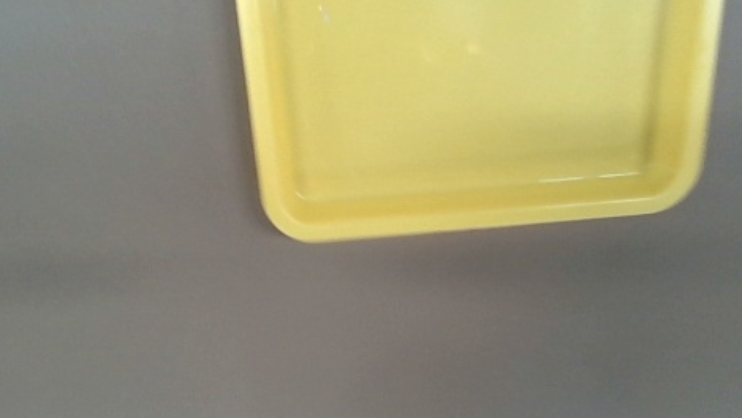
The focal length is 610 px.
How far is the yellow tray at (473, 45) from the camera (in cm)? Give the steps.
Actual size ≈ 34.0 cm
Opposite edges: (242, 56), (717, 56)
Apparent size = 717 − 242 = 475 px
Distance from the camera = focal length × actual size ÷ apparent size = 610 × 34.0 ÷ 475 = 43.7 cm
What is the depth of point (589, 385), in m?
0.559
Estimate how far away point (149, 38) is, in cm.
44.8
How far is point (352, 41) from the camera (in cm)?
45.1
